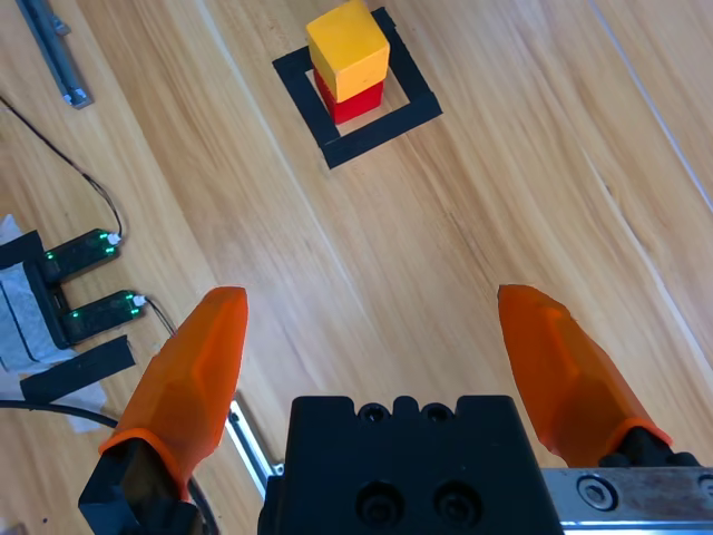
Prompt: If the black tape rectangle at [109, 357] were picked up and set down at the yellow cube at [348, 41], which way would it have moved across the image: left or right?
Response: right

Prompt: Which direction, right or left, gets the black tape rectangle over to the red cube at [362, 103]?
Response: right

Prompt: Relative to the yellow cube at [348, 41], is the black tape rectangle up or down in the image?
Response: down

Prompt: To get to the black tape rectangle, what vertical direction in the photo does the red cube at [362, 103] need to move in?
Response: down

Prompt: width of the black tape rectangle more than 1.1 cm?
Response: yes

